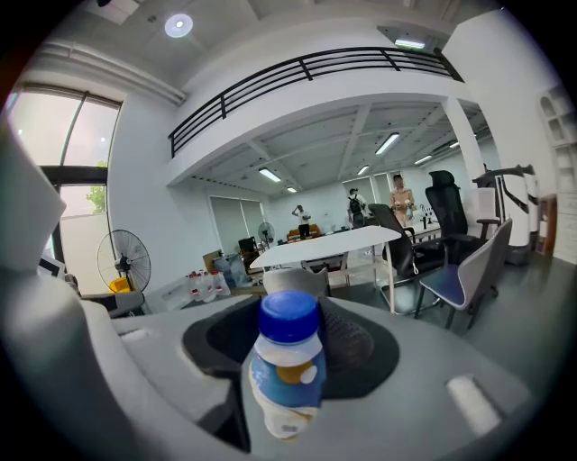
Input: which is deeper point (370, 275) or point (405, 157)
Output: Point (405, 157)
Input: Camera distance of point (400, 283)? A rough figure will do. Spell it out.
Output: One hundred twenty-nine centimetres
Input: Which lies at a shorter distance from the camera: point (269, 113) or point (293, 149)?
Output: Point (269, 113)
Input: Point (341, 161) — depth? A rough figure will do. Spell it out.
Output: Four hundred forty-eight centimetres
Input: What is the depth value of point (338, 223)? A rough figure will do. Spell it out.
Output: Five hundred seventy-three centimetres
